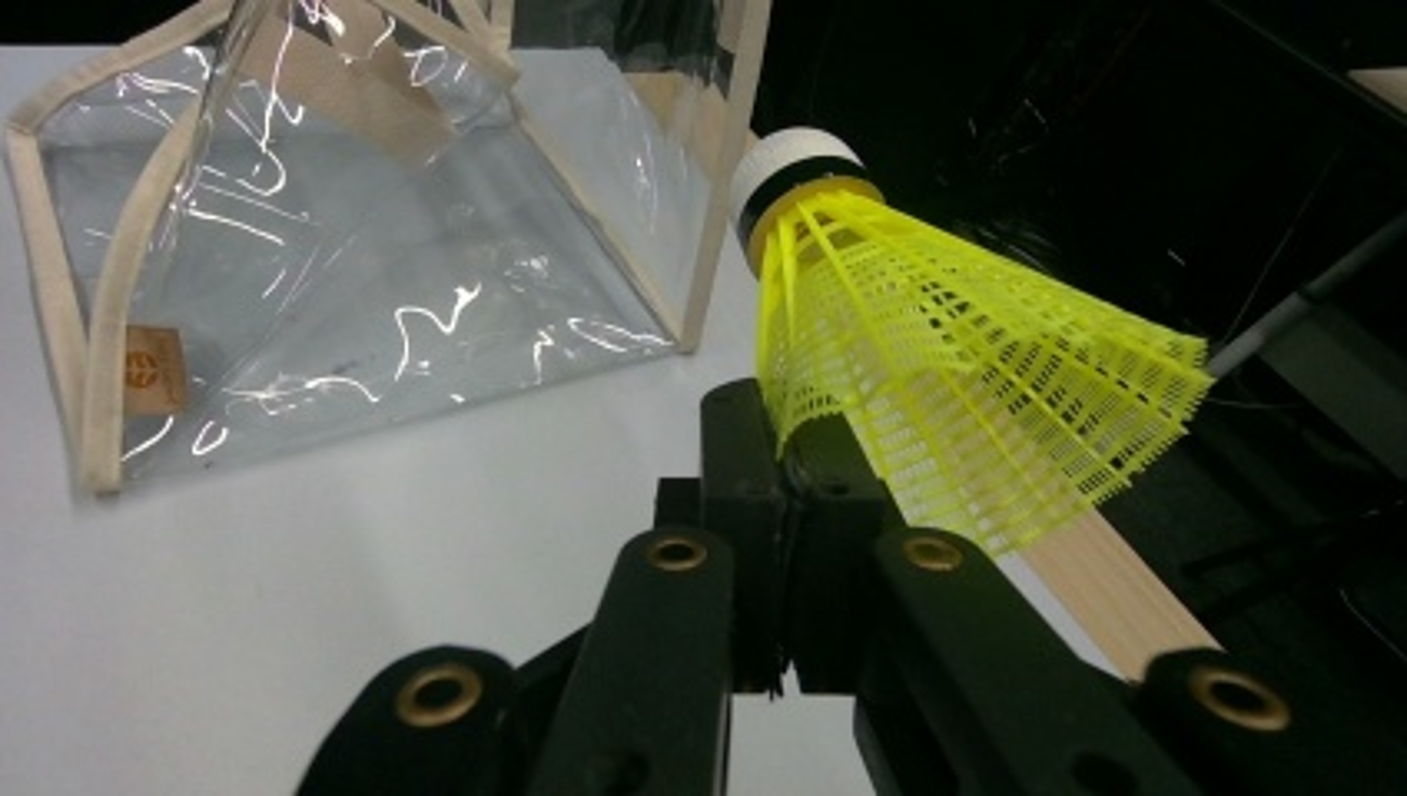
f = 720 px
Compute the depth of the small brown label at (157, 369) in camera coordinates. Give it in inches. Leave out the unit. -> 10.0
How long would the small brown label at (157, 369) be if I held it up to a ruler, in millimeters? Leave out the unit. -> 30
